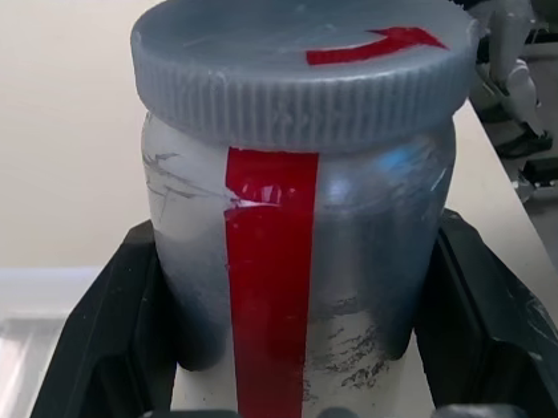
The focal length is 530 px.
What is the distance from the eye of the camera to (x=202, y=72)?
7.0cm

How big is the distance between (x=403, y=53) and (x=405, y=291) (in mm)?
44

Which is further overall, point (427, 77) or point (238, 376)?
point (238, 376)

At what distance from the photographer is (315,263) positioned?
83mm

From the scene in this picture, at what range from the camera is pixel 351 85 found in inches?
2.68

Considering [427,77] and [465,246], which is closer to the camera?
[427,77]

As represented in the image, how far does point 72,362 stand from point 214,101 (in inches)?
1.88

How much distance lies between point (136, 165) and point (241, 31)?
0.794ft

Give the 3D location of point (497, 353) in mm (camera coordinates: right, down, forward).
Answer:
(35, 23, 86)

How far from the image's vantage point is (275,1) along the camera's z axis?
0.09 meters

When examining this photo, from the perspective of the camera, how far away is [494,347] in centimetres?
8.5

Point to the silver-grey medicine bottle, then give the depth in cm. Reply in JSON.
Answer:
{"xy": [284, 202], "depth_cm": 7.6}

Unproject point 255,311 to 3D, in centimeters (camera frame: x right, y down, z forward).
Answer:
(-0.4, 1.7, 8.9)

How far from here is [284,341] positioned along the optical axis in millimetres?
92

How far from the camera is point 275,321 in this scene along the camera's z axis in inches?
3.54

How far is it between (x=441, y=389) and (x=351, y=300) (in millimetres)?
29

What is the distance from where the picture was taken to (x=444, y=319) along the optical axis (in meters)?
0.10
